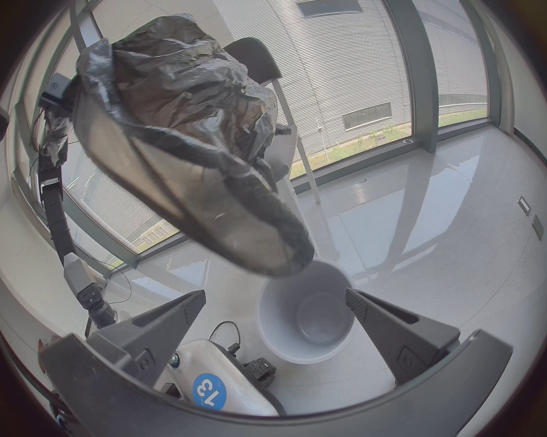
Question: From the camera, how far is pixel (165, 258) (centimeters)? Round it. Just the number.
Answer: 113

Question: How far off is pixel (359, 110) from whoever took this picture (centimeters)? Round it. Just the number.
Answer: 63

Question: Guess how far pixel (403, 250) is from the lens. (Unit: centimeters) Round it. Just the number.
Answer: 43

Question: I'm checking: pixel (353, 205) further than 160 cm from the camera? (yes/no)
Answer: no

